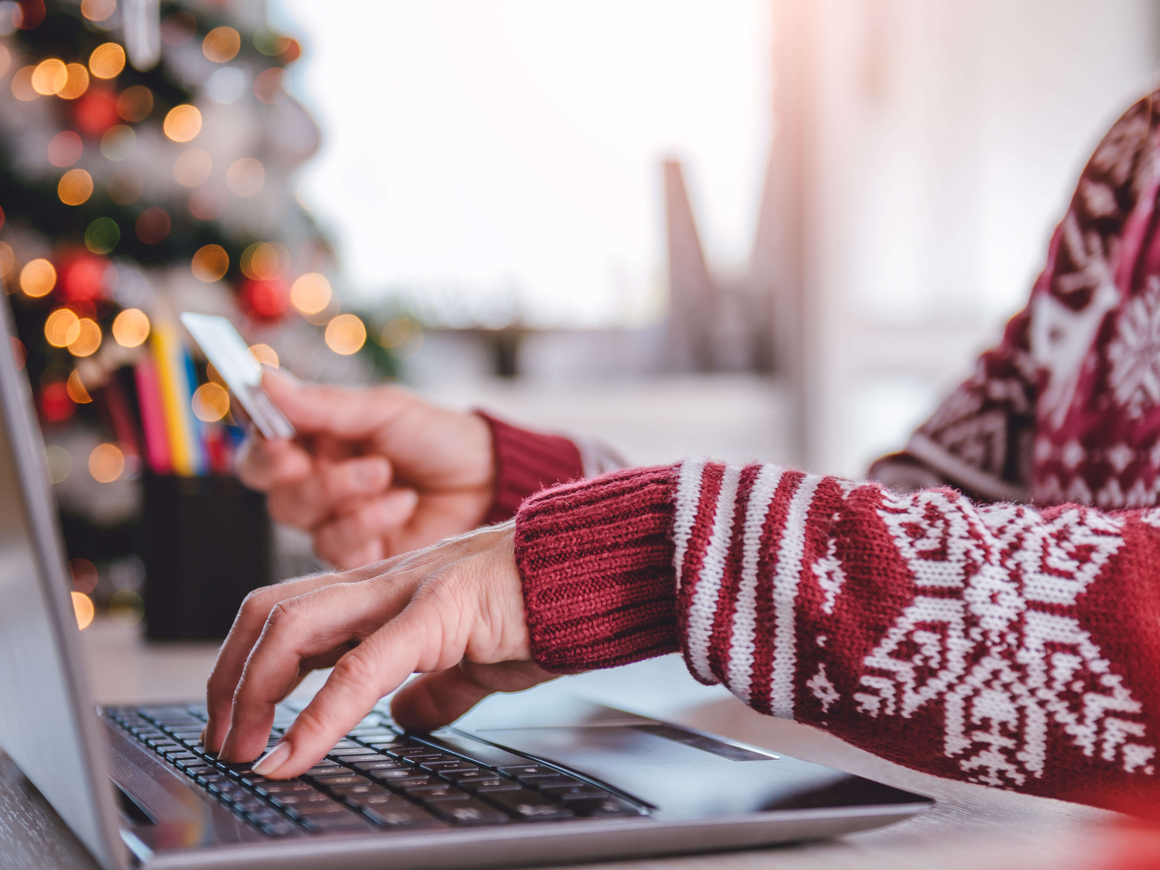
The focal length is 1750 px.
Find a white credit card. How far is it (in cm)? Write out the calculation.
Pixel: (238, 370)
Edge pixels: (194, 312), (284, 439)
Size in pixels = √((284 − 194)² + (439 − 312)²) = 156 px
True size ≈ 8.2 cm
Depth = focal length × true size ÷ size in pixels = 1750 × 8.2 ÷ 156 = 92.0 cm
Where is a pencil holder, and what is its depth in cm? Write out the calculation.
Pixel: (201, 554)
Edge pixels: (184, 641), (212, 477)
Size in pixels = √((212 − 184)² + (641 − 477)²) = 166 px
True size ≈ 10.2 cm
Depth = focal length × true size ÷ size in pixels = 1750 × 10.2 ÷ 166 = 107.5 cm
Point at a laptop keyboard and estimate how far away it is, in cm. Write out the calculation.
Pixel: (370, 782)
Edge pixels: (104, 713), (640, 811)
Size in pixels = √((640 − 104)² + (811 − 713)²) = 545 px
True size ≈ 17.1 cm
Depth = focal length × true size ÷ size in pixels = 1750 × 17.1 ÷ 545 = 54.9 cm
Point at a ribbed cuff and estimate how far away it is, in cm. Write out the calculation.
Pixel: (599, 570)
Edge pixels: (583, 670), (617, 472)
Size in pixels = √((617 − 583)² + (670 − 472)²) = 201 px
True size ≈ 7.0 cm
Depth = focal length × true size ÷ size in pixels = 1750 × 7.0 ÷ 201 = 60.9 cm
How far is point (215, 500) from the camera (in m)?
1.060
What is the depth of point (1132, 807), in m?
0.565
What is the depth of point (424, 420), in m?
0.974
